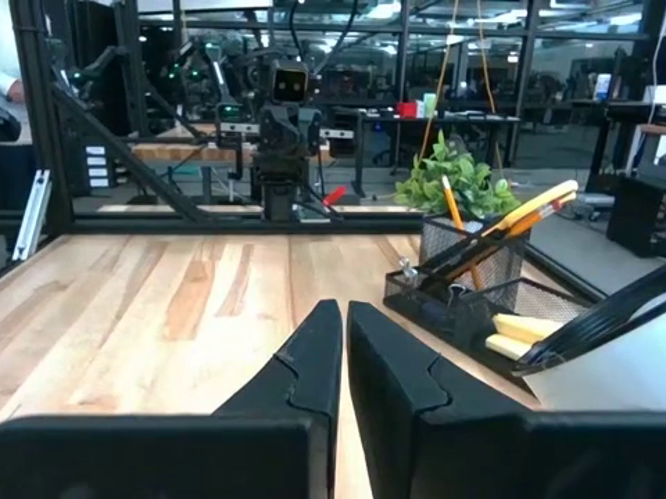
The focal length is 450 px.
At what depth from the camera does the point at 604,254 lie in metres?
3.181

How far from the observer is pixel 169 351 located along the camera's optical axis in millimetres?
424

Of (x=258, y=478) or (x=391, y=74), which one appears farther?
(x=391, y=74)

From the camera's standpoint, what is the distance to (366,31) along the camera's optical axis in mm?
4646

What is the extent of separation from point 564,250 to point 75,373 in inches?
134.73

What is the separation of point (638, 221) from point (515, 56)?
2240mm

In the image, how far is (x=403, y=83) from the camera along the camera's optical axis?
466.8 cm

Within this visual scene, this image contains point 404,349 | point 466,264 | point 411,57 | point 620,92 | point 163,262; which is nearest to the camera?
point 404,349

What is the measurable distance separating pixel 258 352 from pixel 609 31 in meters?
4.924

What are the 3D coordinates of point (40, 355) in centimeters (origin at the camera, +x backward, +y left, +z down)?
(-40.5, 27.2, 9.9)

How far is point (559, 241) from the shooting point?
3.426 meters

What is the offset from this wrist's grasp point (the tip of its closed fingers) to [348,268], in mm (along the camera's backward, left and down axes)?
(-530, -17, 8)

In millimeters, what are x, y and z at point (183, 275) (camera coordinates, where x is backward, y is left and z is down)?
(-592, 199, 34)

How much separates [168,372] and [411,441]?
37.1 centimetres

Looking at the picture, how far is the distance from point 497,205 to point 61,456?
0.652 meters

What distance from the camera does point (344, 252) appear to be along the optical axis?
0.693m

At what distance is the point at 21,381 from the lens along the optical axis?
0.367 m

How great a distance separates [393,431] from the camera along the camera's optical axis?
7.5 centimetres

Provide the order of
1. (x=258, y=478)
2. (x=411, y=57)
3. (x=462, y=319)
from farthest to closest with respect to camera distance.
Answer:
(x=411, y=57), (x=462, y=319), (x=258, y=478)

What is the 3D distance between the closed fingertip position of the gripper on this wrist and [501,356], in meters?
0.363

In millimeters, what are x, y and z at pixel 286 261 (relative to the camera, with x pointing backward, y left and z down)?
(-654, 68, 17)

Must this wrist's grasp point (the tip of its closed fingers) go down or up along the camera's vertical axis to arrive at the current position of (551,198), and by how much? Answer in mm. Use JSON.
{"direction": "up", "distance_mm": 65}

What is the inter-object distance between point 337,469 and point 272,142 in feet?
1.347

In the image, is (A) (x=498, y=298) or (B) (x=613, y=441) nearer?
(B) (x=613, y=441)

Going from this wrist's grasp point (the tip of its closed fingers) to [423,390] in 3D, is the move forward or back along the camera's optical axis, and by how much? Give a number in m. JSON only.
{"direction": "back", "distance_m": 0.043}

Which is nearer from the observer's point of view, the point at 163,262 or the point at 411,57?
the point at 163,262

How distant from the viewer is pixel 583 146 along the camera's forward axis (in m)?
4.757
